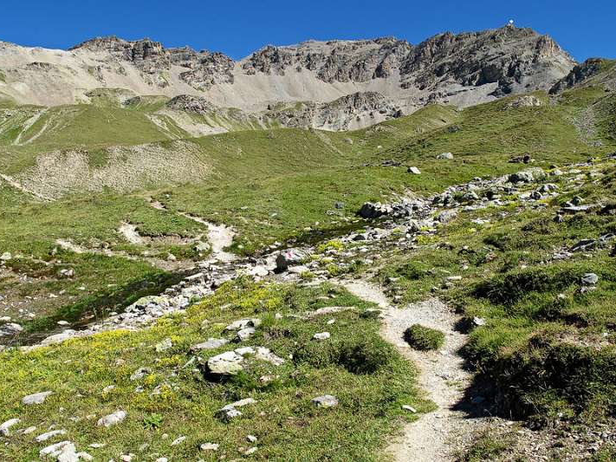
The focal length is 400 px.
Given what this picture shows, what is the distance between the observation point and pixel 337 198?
185 ft

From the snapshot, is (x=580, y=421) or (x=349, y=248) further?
(x=349, y=248)

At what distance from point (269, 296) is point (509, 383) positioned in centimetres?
1331

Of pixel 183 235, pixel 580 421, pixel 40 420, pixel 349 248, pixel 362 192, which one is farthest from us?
pixel 362 192

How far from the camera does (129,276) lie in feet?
106

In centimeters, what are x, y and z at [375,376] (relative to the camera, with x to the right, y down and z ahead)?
(209, 449, 1236)

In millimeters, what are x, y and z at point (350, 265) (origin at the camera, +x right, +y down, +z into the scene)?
(2724, 2220, 25641)

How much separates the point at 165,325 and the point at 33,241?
79.3 ft

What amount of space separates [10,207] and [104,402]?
55722 millimetres

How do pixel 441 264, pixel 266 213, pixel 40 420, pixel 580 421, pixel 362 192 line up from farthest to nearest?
pixel 362 192, pixel 266 213, pixel 441 264, pixel 40 420, pixel 580 421

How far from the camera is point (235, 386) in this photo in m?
12.7

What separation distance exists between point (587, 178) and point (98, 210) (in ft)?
183

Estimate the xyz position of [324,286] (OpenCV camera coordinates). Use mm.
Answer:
(892, 2990, 21589)

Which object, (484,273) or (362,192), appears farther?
(362,192)

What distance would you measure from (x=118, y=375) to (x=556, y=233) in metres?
21.7

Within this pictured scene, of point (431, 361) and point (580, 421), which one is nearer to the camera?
point (580, 421)

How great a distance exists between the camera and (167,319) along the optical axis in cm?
2098

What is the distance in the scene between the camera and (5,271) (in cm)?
3112

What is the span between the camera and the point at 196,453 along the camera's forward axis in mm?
9867

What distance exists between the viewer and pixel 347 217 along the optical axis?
1954 inches

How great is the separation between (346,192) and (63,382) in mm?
48103

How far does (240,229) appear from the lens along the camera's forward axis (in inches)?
1731

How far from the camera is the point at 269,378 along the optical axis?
12.8m
